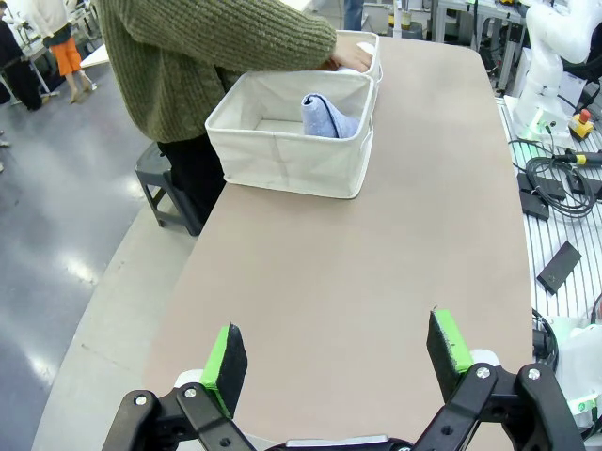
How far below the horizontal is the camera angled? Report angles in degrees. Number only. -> 54
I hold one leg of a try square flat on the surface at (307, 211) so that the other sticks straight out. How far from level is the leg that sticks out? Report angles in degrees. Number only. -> 90
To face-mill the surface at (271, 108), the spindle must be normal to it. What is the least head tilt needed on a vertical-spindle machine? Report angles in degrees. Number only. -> 88
